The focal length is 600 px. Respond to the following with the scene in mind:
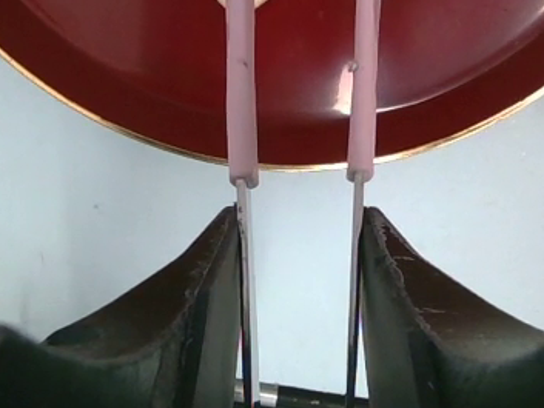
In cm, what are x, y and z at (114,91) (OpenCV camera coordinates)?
(-6.4, -4.6, 24.7)

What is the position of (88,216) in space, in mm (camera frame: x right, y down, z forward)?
(-87, 5, 293)

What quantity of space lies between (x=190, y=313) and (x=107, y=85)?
0.604 feet

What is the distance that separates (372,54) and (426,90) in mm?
112

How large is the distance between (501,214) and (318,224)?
8.3cm

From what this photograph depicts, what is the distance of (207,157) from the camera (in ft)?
0.786

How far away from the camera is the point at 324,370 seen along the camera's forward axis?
322 millimetres

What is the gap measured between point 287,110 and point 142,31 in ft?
0.222

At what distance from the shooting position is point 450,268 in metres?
0.284

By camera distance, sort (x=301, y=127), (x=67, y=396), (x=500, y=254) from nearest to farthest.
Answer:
(x=67, y=396) < (x=301, y=127) < (x=500, y=254)

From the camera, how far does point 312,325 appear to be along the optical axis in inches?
12.17

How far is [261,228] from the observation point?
28.7 centimetres

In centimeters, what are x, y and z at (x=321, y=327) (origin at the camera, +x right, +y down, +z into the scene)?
(2.5, 6.1, 30.9)

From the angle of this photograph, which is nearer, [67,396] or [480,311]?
[67,396]

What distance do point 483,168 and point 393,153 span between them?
0.177ft

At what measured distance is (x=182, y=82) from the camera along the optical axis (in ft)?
0.827

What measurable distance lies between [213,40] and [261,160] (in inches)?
2.09

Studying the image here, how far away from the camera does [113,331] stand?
0.076m

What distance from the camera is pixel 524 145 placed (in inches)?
9.87

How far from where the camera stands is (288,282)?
29.9cm

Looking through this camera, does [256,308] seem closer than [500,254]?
No

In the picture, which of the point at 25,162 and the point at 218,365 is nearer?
the point at 218,365

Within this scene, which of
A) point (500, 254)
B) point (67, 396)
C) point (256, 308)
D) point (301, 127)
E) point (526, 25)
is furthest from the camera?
point (256, 308)
